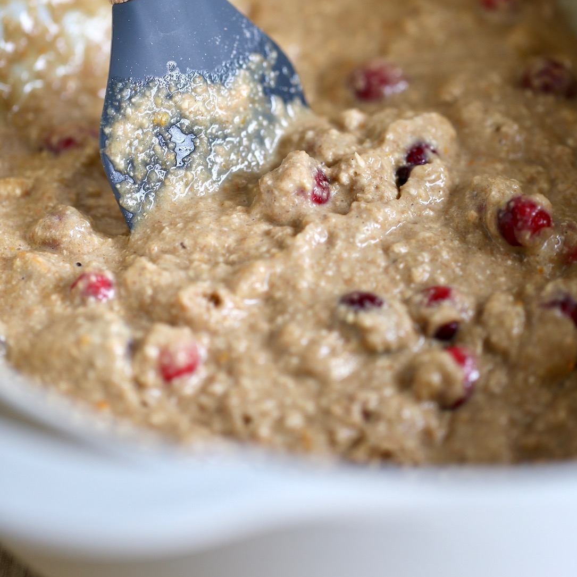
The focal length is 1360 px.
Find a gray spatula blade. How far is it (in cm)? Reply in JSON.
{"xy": [182, 52], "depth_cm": 33.5}
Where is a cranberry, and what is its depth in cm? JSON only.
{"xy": [551, 78], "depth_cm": 36.5}
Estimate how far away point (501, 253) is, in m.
0.320
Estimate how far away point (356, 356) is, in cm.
29.8
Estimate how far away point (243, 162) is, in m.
0.340
